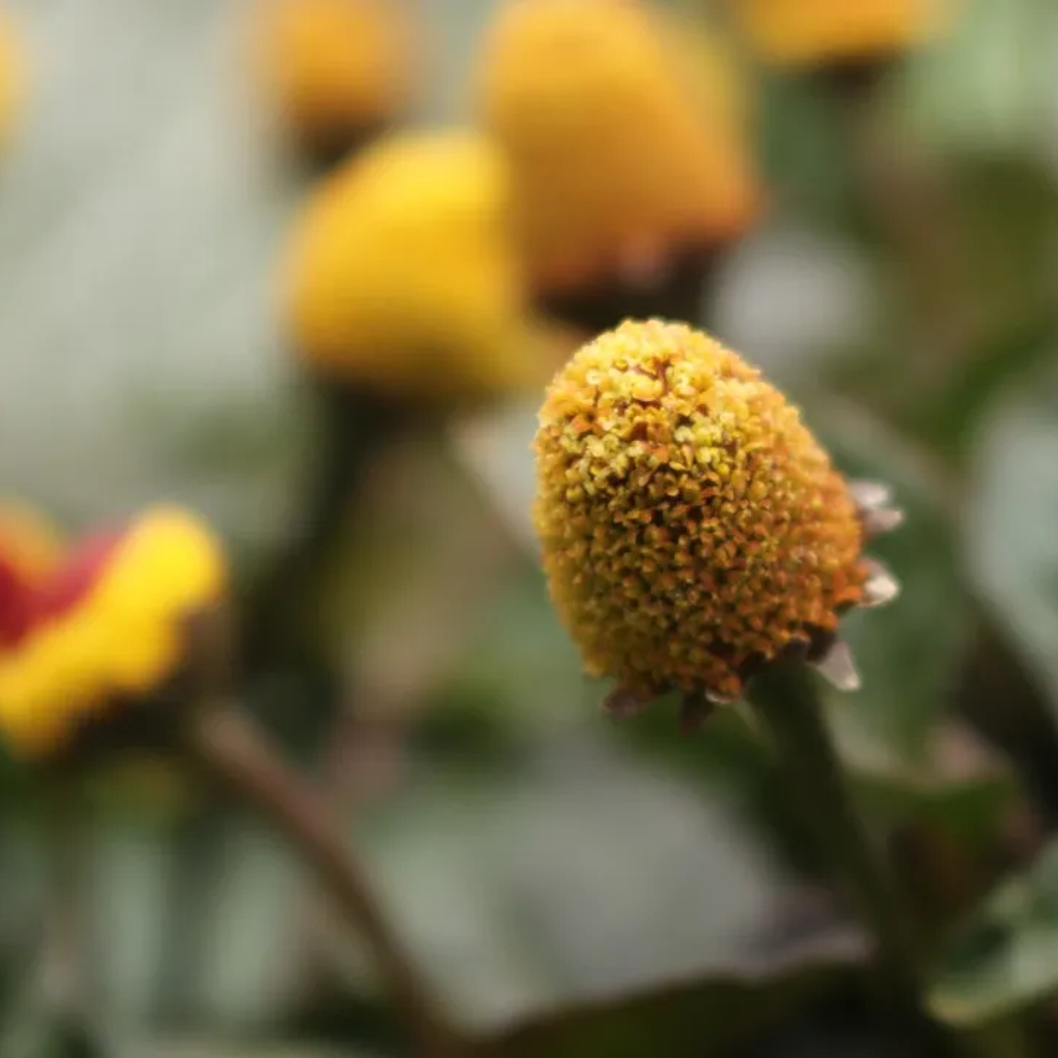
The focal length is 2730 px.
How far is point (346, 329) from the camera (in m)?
0.211
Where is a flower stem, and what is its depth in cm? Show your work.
Pixel: (845, 842)
Edge pixels: (770, 664), (935, 1052)
Size in pixels = sqrt((935 - 770)^2 + (1052 - 664)^2) = 422 px
Real size: about 2.4 cm
Distance from the camera = focal length * real size / size in pixels = 2730 * 2.4 / 422 = 15.5 cm
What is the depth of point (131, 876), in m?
0.218
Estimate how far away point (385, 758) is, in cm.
22.3
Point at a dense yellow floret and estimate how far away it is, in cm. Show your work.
Pixel: (686, 515)
Edge pixels: (609, 334), (751, 664)
Size in pixels = sqrt((751 - 609)^2 + (664 - 334)^2) = 359 px
Real size: about 1.9 cm
Distance from the camera = focal length * real size / size in pixels = 2730 * 1.9 / 359 = 14.4 cm
